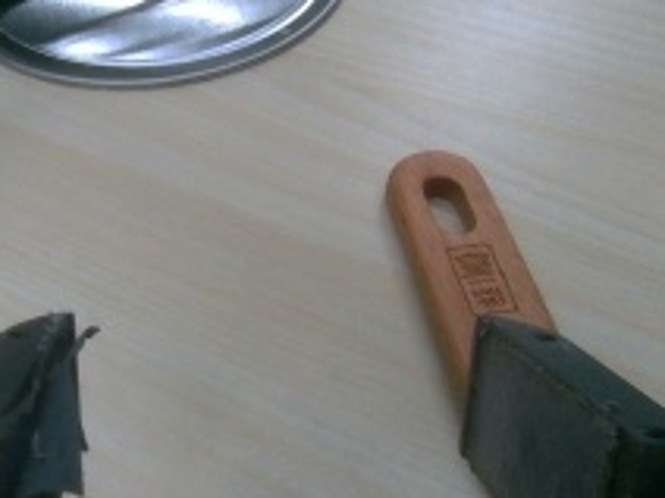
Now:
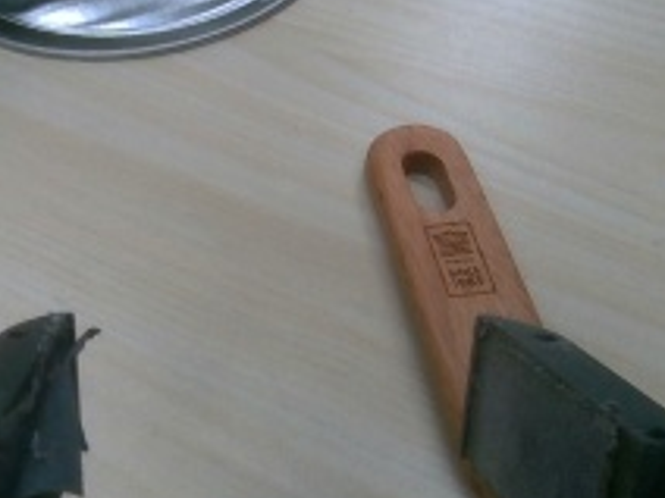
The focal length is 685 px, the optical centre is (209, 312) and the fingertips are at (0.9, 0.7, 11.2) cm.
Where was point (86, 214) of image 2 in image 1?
[117, 237]
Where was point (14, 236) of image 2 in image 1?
[48, 258]
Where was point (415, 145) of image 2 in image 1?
[434, 170]
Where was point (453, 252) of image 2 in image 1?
[475, 272]
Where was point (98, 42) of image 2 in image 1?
[124, 72]
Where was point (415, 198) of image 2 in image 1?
[436, 222]
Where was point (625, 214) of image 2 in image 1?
[638, 236]
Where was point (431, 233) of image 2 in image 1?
[453, 255]
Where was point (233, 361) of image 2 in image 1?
[263, 378]
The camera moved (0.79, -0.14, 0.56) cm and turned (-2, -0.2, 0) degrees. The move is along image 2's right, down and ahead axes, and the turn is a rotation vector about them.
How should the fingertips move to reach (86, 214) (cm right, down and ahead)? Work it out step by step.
In image 1: (117, 237)
Lens distortion: small
Corrected for the turn = (117, 237) rotated by (2, 0.2, 0) degrees = (119, 213)
Disparity in x = 119 - 86 = 33 px
Pixels from centre = 119 - 209 = -90 px
Depth = (focal length * move right - pixels from centre * move ahead) / disparity = (685 * 0.79 - (-90) * 0.56) / 33 = (541.15 - (-50.4)) / 33 = 591.55 / 33 = 17.9 cm
Right of the camera = (x - centre x) * depth / focal length = (86 - 209) * 17.9 / 685 = -3.2 cm
Down from the camera = (y - centre y) * depth / focal length = (214 - 312) * 17.9 / 685 = -2.6 cm
From the fingertips = (right, down, depth) - fingertips = (-3.2, -2.6, 17.9) - (0.9, 0.7, 11.2) = (-4.1, -3.3, 6.7) cm
Between the fingers? no
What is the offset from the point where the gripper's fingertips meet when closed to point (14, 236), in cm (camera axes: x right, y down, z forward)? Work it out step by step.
In image 1: (48, 258)
Lens distortion: small
Corrected for the turn = (48, 258) rotated by (2, 0.2, 0) degrees = (50, 234)
Disparity in x = 50 - 14 = 36 px
Pixels from centre = 50 - 209 = -159 px
Depth = (focal length * move right - pixels from centre * move ahead) / disparity = (685 * 0.79 - (-159) * 0.56) / 36 = (541.15 - (-89.04)) / 36 = 630.19 / 36 = 17.5 cm
Right of the camera = (x - centre x) * depth / focal length = (14 - 209) * 17.5 / 685 = -5.0 cm
Down from the camera = (y - centre y) * depth / focal length = (236 - 312) * 17.5 / 685 = -1.9 cm
From the fingertips = (right, down, depth) - fingertips = (-5.0, -1.9, 17.5) - (0.9, 0.7, 11.2) = (-5.9, -2.6, 6.3) cm
Between the fingers? no
